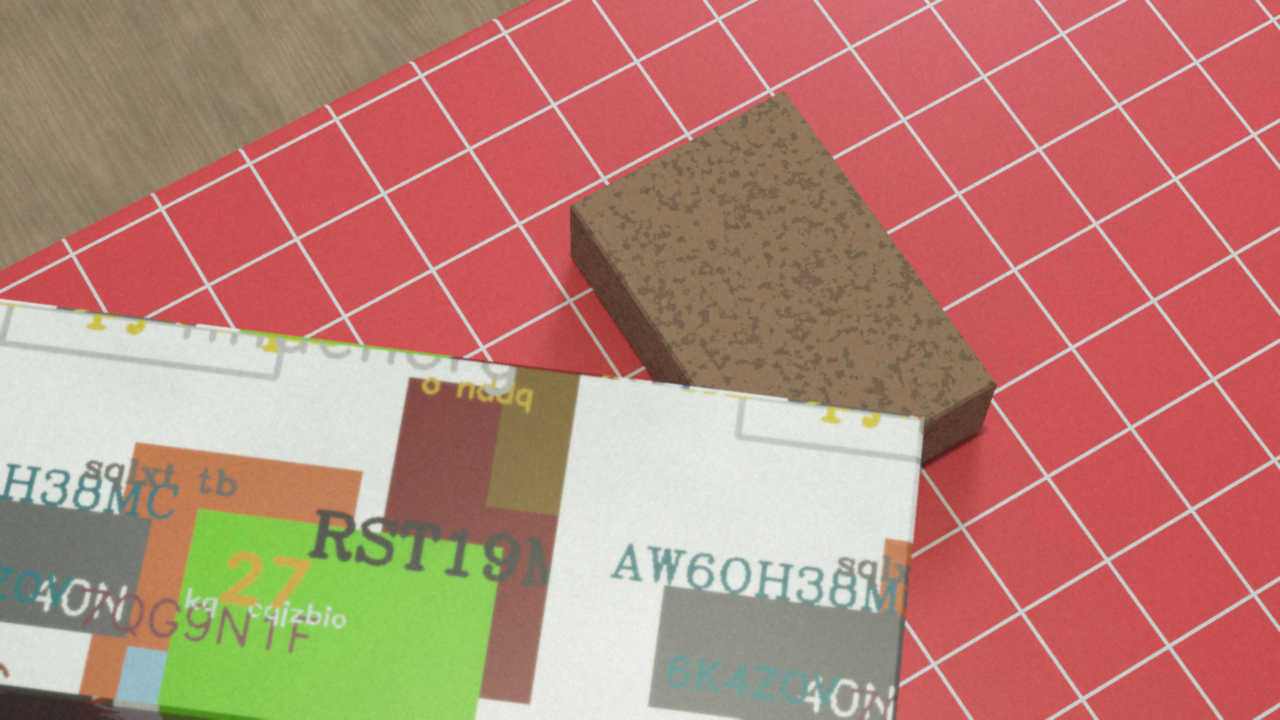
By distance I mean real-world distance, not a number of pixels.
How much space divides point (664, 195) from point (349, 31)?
3.558 ft

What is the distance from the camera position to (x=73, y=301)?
649mm

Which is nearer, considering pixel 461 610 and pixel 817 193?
pixel 461 610

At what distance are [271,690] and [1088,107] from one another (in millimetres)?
360

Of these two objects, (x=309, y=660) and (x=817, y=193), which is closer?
(x=309, y=660)

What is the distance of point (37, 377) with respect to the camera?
397 mm

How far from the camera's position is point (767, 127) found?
0.639m

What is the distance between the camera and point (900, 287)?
62.2 cm

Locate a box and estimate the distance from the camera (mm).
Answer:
[774, 280], 622 mm

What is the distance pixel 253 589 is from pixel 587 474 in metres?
0.052

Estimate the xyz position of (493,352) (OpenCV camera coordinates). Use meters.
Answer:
(-0.036, -0.002, 0.645)

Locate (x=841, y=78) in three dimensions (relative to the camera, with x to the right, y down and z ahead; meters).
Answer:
(0.052, -0.073, 0.678)

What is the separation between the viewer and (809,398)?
610 mm

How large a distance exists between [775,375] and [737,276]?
0.027 metres

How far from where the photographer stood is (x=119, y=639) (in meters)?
0.380

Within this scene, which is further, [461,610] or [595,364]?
[595,364]

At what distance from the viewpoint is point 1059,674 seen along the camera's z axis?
2.013 feet

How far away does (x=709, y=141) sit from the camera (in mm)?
637
